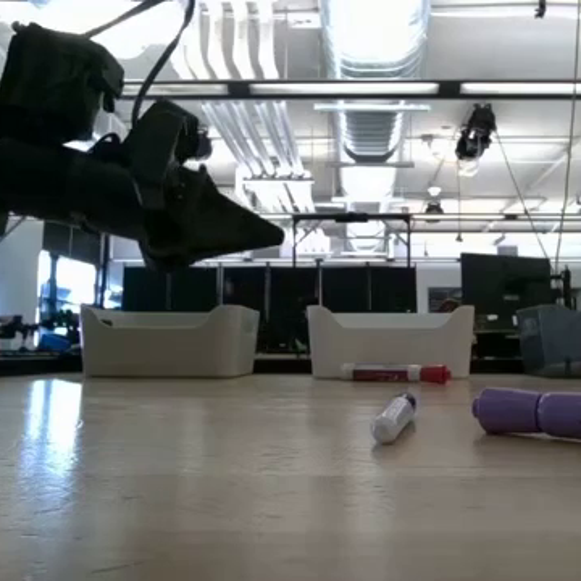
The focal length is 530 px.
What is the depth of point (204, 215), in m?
0.394
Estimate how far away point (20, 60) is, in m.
0.375
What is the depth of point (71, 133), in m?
0.389
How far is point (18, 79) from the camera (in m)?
0.368
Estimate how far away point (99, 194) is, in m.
0.368
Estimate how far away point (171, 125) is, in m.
0.322
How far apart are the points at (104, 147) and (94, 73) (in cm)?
5.8
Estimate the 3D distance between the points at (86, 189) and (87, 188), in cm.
0.2
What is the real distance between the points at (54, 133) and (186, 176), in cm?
11.0
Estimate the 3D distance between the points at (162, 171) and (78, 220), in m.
0.107
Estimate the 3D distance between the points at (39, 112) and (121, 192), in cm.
8.1
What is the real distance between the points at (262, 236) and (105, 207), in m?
0.111
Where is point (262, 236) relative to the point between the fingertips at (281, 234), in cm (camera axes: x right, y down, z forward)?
-1.3, 0.3, -1.3
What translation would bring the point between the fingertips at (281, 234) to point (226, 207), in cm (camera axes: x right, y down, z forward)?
-3.9, -1.9, -2.0
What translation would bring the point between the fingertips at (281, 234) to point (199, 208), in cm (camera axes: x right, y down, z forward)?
-5.7, -1.6, -3.0
